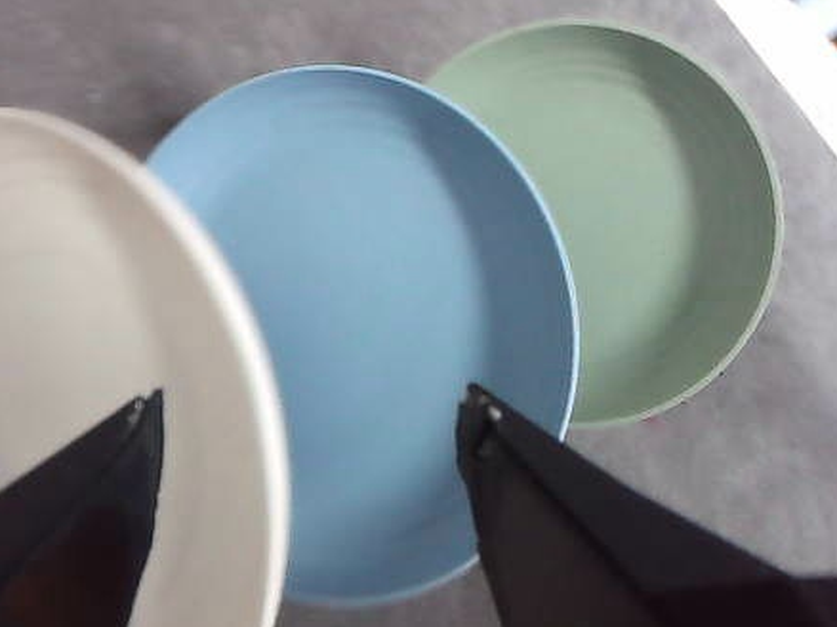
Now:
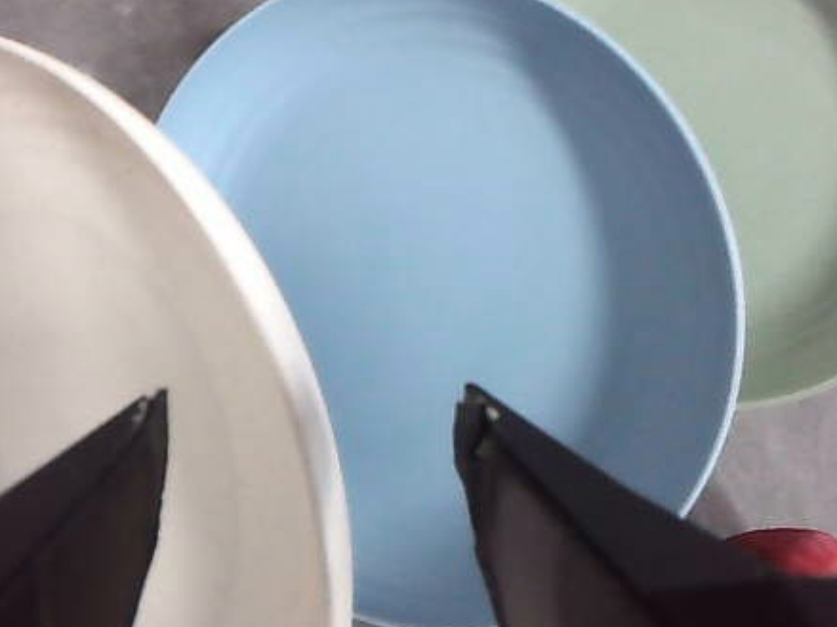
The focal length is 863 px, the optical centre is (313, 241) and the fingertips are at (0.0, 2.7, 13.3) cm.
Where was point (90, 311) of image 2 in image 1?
[90, 331]
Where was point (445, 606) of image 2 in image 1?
[368, 583]
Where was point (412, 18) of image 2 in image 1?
[339, 108]
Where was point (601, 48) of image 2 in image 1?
[482, 137]
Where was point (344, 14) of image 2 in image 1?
[285, 103]
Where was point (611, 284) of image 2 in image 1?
[489, 318]
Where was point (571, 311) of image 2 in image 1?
[460, 340]
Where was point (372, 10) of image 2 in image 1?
[308, 101]
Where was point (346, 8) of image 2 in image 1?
[287, 99]
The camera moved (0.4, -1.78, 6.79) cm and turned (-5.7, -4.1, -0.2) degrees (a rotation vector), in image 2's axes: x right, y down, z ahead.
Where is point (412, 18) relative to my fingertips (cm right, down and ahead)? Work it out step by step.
Same point in image 1: (339, 108)
Lens distortion: small
Corrected for the turn = (339, 108) rotated by (5.7, 4.1, 0.2) degrees = (403, 18)
Parallax in x = 403 − 412 = -9 px, too small to triangulate
Depth ≈ 26.5 cm
Right of the camera = (x − centre x) × depth ÷ focal length = (412 − 313) × 26.5 ÷ 863 = 3.0 cm
Down from the camera = (y − centre y) × depth ÷ focal length = (18 − 241) × 26.5 ÷ 863 = -6.8 cm
From the fingertips = (right, down, depth) − fingertips = (3.0, -6.8, 26.5) − (0.0, 2.7, 13.3) = (3.0, -9.5, 13.2) cm
Between the fingers? no
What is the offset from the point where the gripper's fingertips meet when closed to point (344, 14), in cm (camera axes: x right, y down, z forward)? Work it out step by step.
Same point in image 1: (285, 103)
Lens distortion: small
Corrected for the turn = (285, 103) rotated by (5.7, 4.1, 0.2) degrees = (348, 13)
Parallax in x = 348 − 344 = 4 px, too small to triangulate
Depth ≈ 27.4 cm
Right of the camera = (x − centre x) × depth ÷ focal length = (344 − 313) × 27.4 ÷ 863 = 1.0 cm
Down from the camera = (y − centre y) × depth ÷ focal length = (14 − 241) × 27.4 ÷ 863 = -7.2 cm
From the fingertips = (right, down, depth) − fingertips = (1.0, -7.2, 27.4) − (0.0, 2.7, 13.3) = (1.0, -9.9, 14.1) cm
Between the fingers? no
